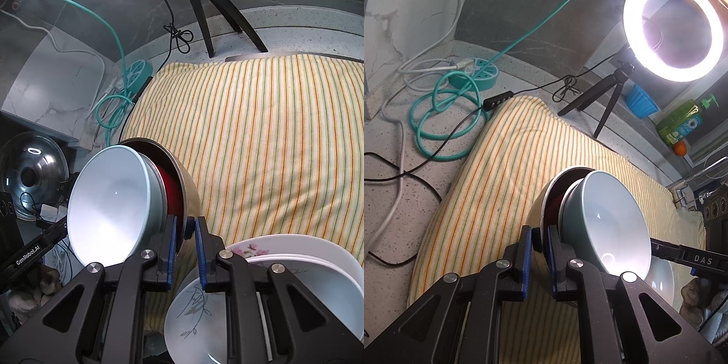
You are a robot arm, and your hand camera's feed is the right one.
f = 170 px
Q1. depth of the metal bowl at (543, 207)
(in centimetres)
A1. 12.2 centimetres.

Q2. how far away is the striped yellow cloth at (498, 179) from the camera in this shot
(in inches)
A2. 8.2 inches.

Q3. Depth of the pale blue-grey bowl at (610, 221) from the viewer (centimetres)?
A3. 15.3 centimetres.

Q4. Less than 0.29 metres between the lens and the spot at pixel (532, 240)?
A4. Yes.

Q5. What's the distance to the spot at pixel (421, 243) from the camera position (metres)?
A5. 0.143 metres.

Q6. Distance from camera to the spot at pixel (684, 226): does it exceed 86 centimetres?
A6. No.

